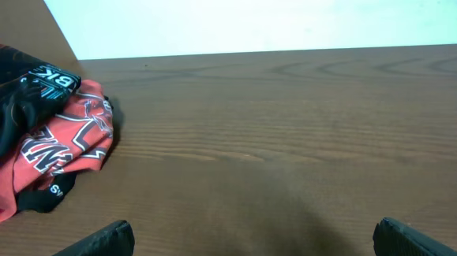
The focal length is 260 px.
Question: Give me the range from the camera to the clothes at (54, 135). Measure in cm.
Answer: About 33.0 cm

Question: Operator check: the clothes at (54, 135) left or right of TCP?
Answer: Left

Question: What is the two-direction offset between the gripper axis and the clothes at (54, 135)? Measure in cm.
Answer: 25.9 cm left, 6.5 cm down

